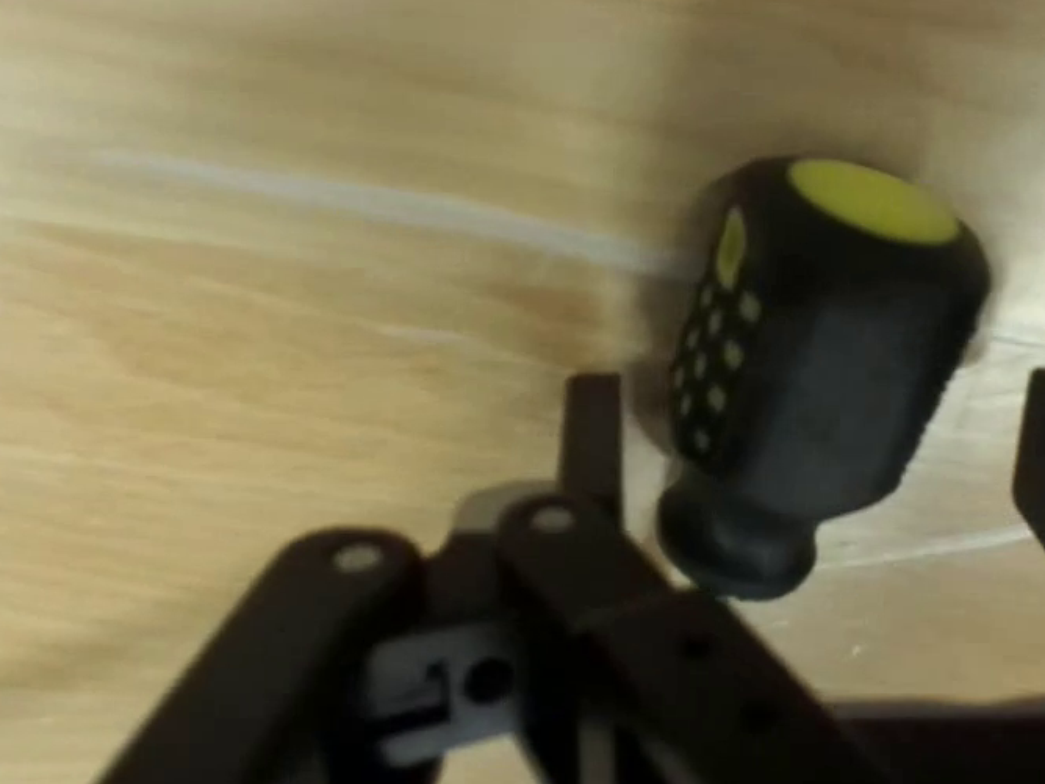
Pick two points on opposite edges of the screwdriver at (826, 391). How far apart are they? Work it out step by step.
True size ≈ 3.3 cm
Opposite edges: (675, 343), (927, 423)
Size in pixels = √((927 - 675)² + (423 - 343)²) = 264 px
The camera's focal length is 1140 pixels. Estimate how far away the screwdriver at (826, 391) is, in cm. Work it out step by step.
Depth = focal length × true size / size in pixels = 1140 × 3.3 / 264 = 14.2 cm
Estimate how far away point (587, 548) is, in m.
0.12
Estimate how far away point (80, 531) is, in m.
0.17
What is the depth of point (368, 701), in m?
0.11
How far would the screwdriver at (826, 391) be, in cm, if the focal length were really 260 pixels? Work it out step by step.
Depth = focal length × true size / size in pixels = 260 × 3.3 / 264 = 3.2 cm
